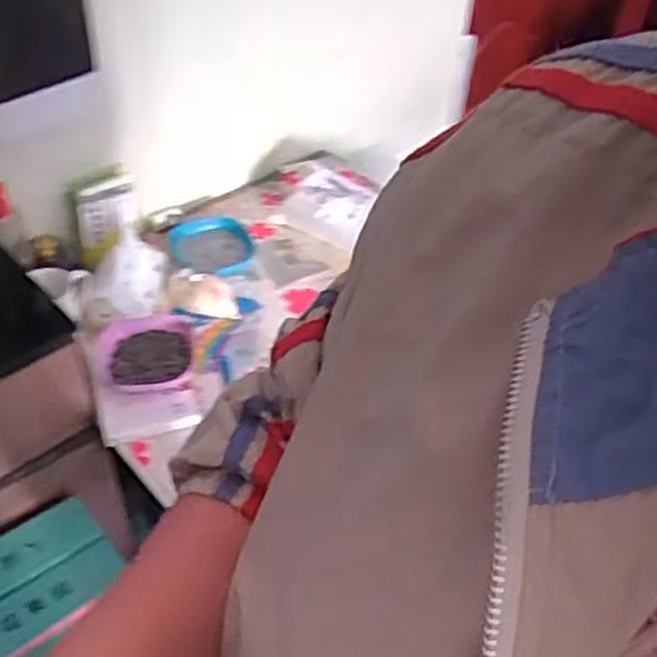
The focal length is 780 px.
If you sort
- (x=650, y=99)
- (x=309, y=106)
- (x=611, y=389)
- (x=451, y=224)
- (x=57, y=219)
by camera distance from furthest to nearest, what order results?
1. (x=309, y=106)
2. (x=57, y=219)
3. (x=451, y=224)
4. (x=650, y=99)
5. (x=611, y=389)

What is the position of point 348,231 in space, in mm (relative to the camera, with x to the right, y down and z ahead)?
(35, -171, 1379)

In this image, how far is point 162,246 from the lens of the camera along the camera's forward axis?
1.366m

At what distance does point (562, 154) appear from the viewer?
23.0cm

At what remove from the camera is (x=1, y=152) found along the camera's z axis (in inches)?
42.04

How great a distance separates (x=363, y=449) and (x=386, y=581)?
0.044 meters

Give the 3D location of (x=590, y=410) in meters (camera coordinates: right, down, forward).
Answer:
(0.067, 0.021, 0.199)

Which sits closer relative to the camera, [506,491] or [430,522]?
[506,491]

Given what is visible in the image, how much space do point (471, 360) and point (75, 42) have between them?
90.1 cm

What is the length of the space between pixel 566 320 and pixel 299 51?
1.346 m

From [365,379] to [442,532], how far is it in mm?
61

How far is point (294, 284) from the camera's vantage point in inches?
52.08

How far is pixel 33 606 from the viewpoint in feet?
3.277

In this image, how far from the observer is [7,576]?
1019mm

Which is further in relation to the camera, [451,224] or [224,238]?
[224,238]

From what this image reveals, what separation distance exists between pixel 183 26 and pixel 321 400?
41.45 inches

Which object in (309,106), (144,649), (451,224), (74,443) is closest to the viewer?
(451,224)

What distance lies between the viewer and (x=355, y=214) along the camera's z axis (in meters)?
1.387

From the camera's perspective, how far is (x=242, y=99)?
4.693 feet

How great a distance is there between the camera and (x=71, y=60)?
996 mm

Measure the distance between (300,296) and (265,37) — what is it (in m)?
0.465

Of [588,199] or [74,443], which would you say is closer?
[588,199]

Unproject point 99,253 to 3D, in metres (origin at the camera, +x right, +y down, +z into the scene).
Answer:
(-0.377, -0.124, 1.300)
